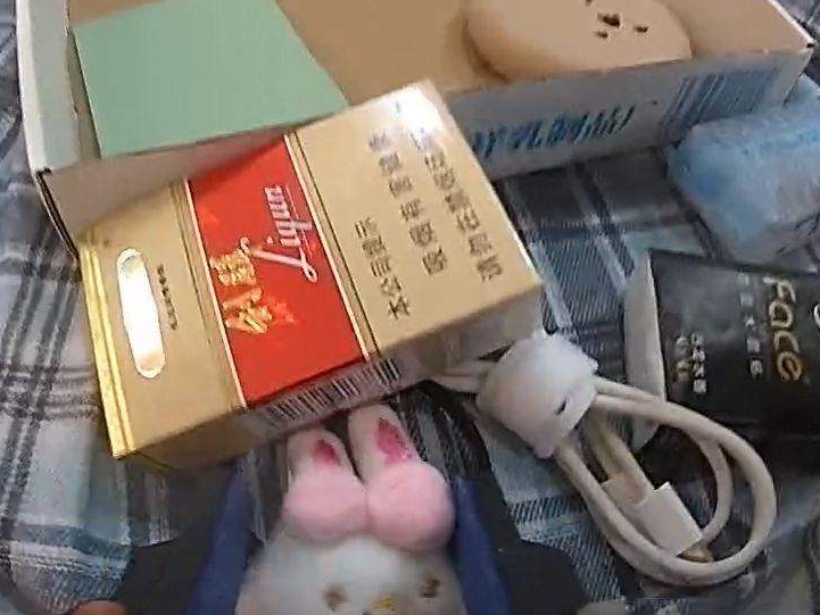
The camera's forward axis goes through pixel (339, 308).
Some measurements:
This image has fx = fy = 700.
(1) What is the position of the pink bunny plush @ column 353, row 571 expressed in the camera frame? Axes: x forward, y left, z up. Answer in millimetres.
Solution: (111, -2, -44)
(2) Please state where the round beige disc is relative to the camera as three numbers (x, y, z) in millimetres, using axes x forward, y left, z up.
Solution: (213, -63, 96)
